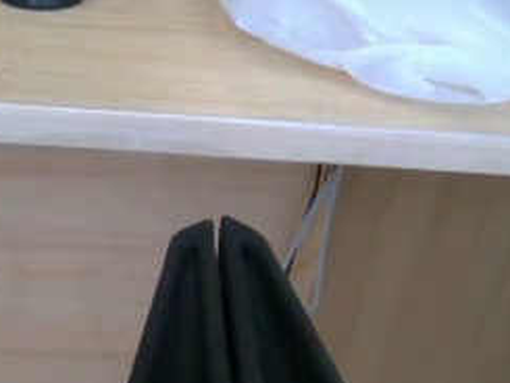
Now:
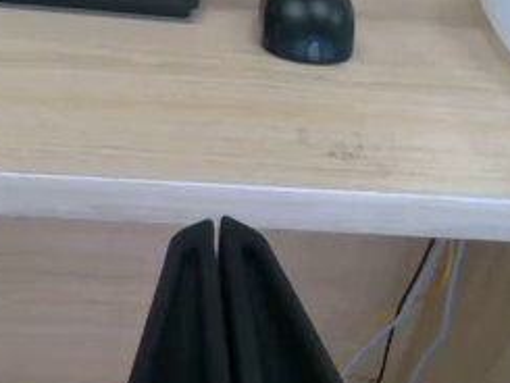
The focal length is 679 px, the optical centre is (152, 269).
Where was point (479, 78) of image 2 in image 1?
[185, 22]
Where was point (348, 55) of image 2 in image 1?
[75, 2]
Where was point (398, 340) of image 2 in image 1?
hidden
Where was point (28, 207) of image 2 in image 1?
out of view
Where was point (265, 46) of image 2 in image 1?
out of view
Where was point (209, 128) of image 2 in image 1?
out of view
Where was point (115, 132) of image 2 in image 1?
out of view
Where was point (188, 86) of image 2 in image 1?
out of view
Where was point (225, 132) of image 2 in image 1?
out of view
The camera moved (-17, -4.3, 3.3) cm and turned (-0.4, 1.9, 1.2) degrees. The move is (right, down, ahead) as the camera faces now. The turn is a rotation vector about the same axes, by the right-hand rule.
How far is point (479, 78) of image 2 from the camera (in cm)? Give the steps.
In image 1: (185, 22)
Lens distortion: too large to triangulate
Estimated depth ≈ 35.2 cm
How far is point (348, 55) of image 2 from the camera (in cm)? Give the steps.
In image 1: (75, 2)
Lens distortion: small
Without the rotation = (75, 2) rotated by (0.4, -1.9, -1.2) degrees = (46, -3)
Disparity in x = 46 - 348 = -302 px
Pixels from centre = 46 - 152 = -106 px
Depth = (focal length × move right - pixels from centre × move ahead) / disparity = (679 × (-17) - (-106) × 3.3) / (-302) = (-11543 - (-349.8)) / (-302) = -11193.2 / (-302) = 37.1 cm
